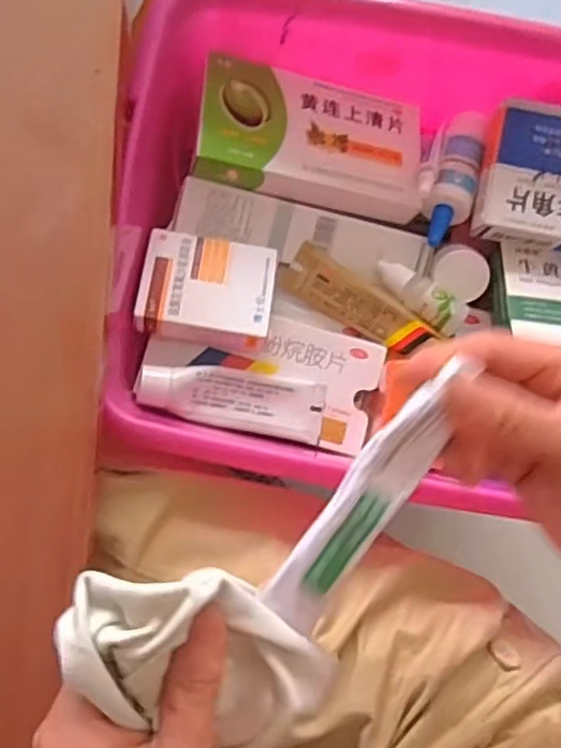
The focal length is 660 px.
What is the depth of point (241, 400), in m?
0.382
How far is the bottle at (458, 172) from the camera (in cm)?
43.0
